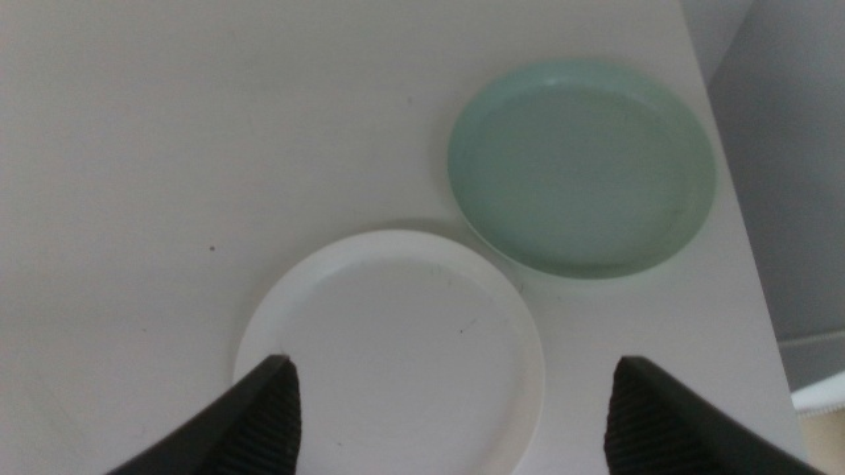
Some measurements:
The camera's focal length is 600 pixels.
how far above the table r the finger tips Approx. 0.250 m.
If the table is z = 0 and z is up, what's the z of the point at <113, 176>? Approx. 0.000 m.
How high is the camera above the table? Approx. 0.370 m.
